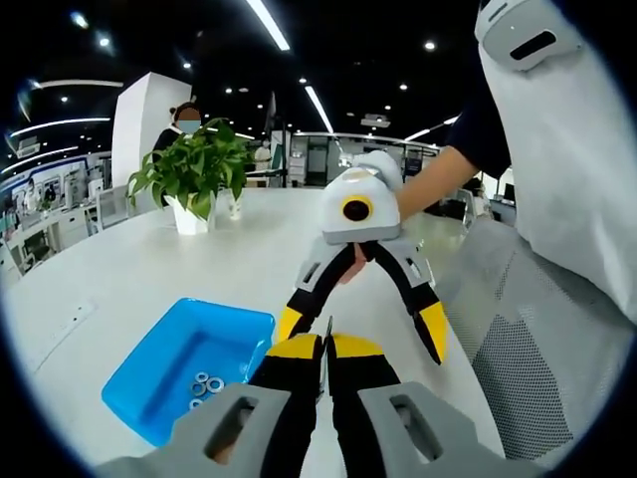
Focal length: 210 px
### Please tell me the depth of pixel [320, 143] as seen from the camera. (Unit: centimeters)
approximately 522.7 cm

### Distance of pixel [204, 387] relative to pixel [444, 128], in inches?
approximately 248.4 in

